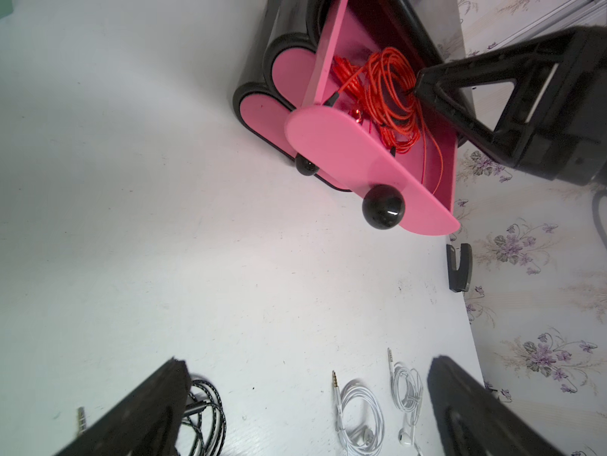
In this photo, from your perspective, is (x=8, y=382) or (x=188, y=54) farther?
(x=188, y=54)

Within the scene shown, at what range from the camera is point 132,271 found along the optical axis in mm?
197

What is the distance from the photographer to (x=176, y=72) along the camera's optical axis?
25.2 centimetres

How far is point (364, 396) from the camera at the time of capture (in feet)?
1.05

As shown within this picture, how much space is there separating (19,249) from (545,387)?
0.88 m

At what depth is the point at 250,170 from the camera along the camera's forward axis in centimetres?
28.5

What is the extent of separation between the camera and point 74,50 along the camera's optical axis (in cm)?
20.2

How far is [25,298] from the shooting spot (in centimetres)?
16.0

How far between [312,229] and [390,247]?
183 millimetres

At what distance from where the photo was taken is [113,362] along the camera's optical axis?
7.05 inches

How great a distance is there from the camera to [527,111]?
14.4cm

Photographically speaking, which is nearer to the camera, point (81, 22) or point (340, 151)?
point (340, 151)

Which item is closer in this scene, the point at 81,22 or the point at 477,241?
the point at 81,22

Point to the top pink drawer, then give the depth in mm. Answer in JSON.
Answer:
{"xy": [345, 157], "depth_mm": 166}

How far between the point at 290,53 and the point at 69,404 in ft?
0.90

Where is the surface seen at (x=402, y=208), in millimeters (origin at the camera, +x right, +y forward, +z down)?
(70, 178, -13)

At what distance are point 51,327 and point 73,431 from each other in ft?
0.20

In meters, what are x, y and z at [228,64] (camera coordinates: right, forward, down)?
(-0.086, 0.296, -0.177)
